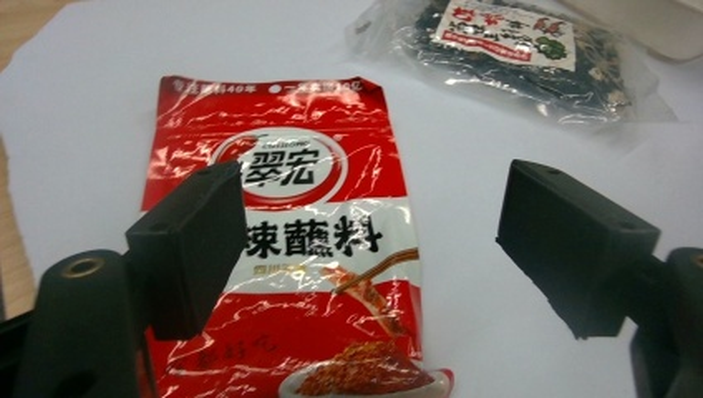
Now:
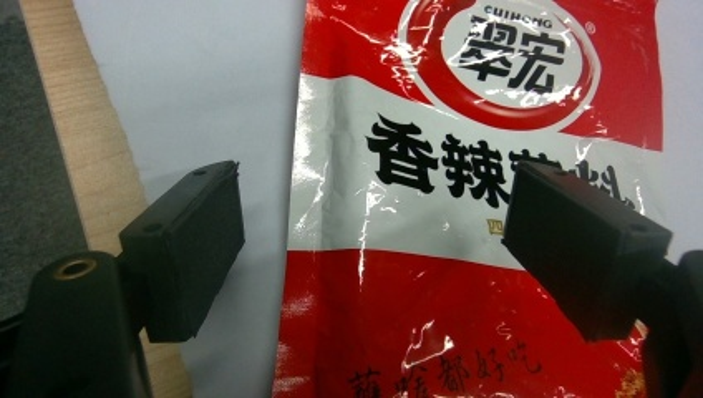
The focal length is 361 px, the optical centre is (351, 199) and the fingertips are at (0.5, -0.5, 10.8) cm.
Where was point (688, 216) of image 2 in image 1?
[443, 231]
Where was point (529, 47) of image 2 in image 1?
[293, 159]
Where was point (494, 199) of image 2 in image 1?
[265, 254]
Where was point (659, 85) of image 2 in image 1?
[396, 157]
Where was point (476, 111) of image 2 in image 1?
[259, 205]
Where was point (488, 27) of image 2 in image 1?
[265, 155]
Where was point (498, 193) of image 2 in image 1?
[269, 249]
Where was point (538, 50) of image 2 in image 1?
[299, 159]
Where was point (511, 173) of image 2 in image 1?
[284, 235]
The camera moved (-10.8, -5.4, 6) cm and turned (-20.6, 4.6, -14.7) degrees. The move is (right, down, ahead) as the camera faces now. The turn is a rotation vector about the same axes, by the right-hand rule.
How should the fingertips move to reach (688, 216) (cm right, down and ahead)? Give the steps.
Match in image 1: (443, 231)
Lens distortion: small
Corrected for the turn = (443, 231) rotated by (20.6, -4.6, 14.7) degrees = (420, 120)
Parallax in x = 420 − 688 = -268 px
Pixels from centre = 420 − 351 = 69 px
Depth = (focal length × move right − pixels from centre × move ahead) ÷ parallax = (361 × (-10.8) − 69 × 6) ÷ (-268) = (-3898.8 − 414) ÷ (-268) = -4312.8 ÷ (-268) = 16.1 cm
Right of the camera ≈ 15.2 cm
Down from the camera ≈ 0.8 cm
From the fingertips = (right, down, depth) − fingertips = (15.2, 0.8, 16.1) − (0.5, -0.5, 10.8) = (14.7, 1.3, 5.3) cm
Would the fingertips close on that exact spot? no
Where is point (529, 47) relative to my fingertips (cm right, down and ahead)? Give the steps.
Match in image 1: (293, 159)
Lens distortion: small
Corrected for the turn = (293, 159) rotated by (20.6, -4.6, 14.7) degrees = (286, -5)
Parallax in x = 286 − 529 = -243 px
Pixels from centre = 286 − 351 = -65 px
Depth = (focal length × move right − pixels from centre × move ahead) ÷ parallax = (361 × (-10.8) − (-65) × 6) ÷ (-243) = (-3898.8 − (-390)) ÷ (-243) = -3508.8 ÷ (-243) = 14.4 cm
Right of the camera = (x − centre x) × depth ÷ focal length = (529 − 351) × 14.4 ÷ 361 = 7.1 cm
Down from the camera = (y − centre y) × depth ÷ focal length = (47 − 199) × 14.4 ÷ 361 = -6.1 cm
From the fingertips = (right, down, depth) − fingertips = (7.1, -6.1, 14.4) − (0.5, -0.5, 10.8) = (6.6, -5.6, 3.6) cm
Would the fingertips close on that exact spot? no
